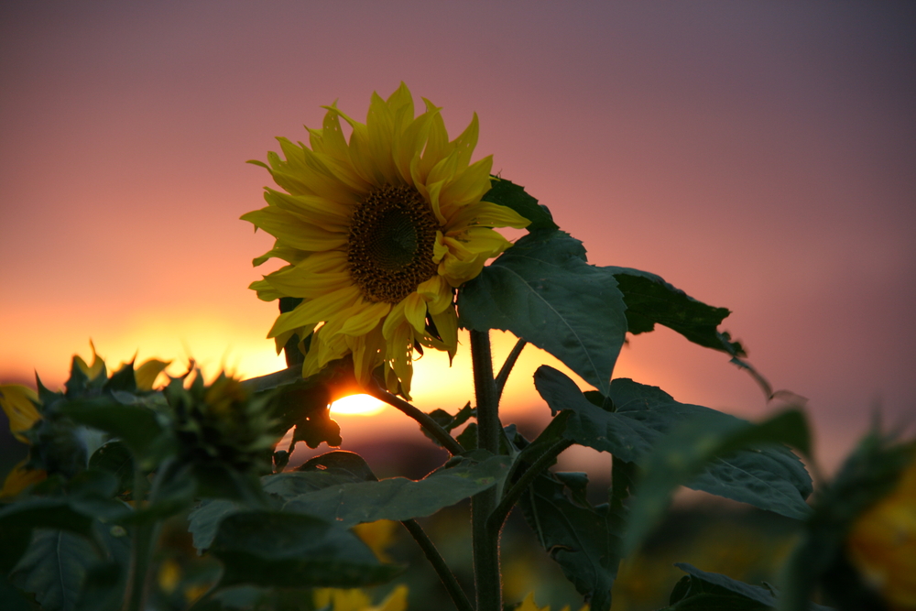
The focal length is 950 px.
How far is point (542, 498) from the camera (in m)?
0.600
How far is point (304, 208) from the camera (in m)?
0.583
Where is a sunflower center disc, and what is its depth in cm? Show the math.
Position in the image: (391, 244)
Edges: (383, 300), (400, 187)
Apparent size = √((400 - 383)² + (300 - 187)²) = 114 px
Physical size ≈ 7.2 cm
Depth = focal length × physical size / apparent size = 950 × 7.2 / 114 = 60.0 cm
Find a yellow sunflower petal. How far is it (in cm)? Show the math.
Position in the image: (294, 230)
Edges: (244, 214), (342, 245)
Apparent size = √((342 - 244)² + (245 - 214)²) = 103 px
Physical size ≈ 6.3 cm
Depth = focal length × physical size / apparent size = 950 × 6.3 / 103 = 58.1 cm
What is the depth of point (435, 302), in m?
0.517
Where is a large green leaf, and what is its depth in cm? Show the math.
Position in the image: (658, 418)
Edges: (534, 376), (806, 495)
Apparent size = √((806 - 534)² + (495 - 376)²) = 297 px
Physical size ≈ 15.2 cm
Depth = focal length × physical size / apparent size = 950 × 15.2 / 297 = 48.6 cm
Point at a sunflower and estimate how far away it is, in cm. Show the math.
Position in the image: (376, 237)
Edges: (316, 372), (423, 100)
Apparent size = √((423 - 316)² + (372 - 100)²) = 292 px
Physical size ≈ 17.6 cm
Depth = focal length × physical size / apparent size = 950 × 17.6 / 292 = 57.3 cm
